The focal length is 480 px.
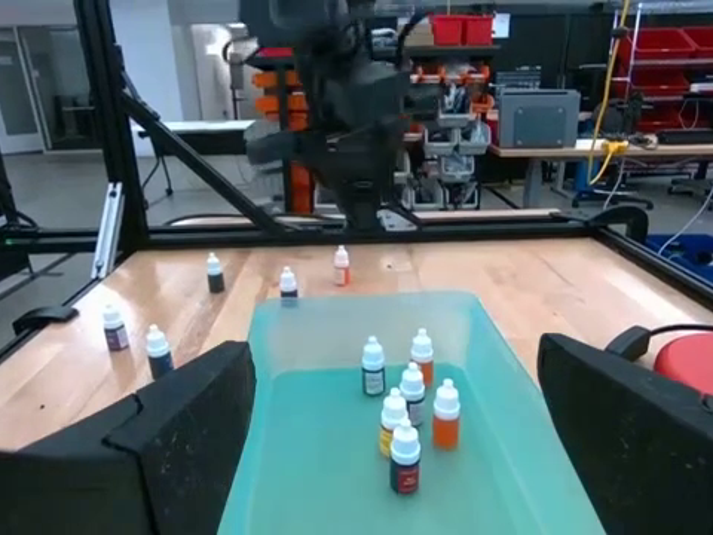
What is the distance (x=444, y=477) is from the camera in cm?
30.7

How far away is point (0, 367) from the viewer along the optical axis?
1.440ft

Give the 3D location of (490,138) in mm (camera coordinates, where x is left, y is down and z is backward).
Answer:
(-621, -594, -2222)

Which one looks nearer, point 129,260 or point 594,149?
point 129,260

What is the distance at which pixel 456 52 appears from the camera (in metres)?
1.99

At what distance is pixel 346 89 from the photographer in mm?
385

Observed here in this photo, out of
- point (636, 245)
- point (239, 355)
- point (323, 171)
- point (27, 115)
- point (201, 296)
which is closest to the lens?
point (239, 355)

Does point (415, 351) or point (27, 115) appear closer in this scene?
point (415, 351)

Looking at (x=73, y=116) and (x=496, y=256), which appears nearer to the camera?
(x=496, y=256)

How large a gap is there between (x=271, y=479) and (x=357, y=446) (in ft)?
0.21

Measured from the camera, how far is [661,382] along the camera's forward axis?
0.08 metres

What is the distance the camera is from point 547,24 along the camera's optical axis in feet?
11.21

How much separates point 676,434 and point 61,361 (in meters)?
0.50

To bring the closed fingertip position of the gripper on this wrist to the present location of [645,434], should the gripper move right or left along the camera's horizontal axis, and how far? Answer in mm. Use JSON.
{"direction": "right", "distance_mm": 34}

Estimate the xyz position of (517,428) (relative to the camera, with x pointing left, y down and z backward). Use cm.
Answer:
(-10.5, 10.6, -31.3)

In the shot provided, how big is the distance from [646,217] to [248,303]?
1.980 ft

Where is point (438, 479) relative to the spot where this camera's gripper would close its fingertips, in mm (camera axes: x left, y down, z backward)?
(-43, 116, -196)

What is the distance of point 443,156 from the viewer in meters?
2.21

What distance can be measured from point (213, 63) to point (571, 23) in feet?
9.73

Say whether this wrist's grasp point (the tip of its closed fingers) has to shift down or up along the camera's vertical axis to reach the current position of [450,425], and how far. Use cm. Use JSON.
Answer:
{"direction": "down", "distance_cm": 8.8}

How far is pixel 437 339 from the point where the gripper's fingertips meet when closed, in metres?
0.32

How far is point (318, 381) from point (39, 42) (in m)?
5.00

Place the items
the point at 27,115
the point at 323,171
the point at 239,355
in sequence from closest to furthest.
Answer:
the point at 239,355 → the point at 323,171 → the point at 27,115

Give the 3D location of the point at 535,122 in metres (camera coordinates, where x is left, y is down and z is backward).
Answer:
(-0.778, -0.630, -2.089)

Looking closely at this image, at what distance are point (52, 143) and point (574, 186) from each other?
447.3 centimetres

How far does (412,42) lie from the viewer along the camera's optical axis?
2.01 m

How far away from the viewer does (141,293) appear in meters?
0.59
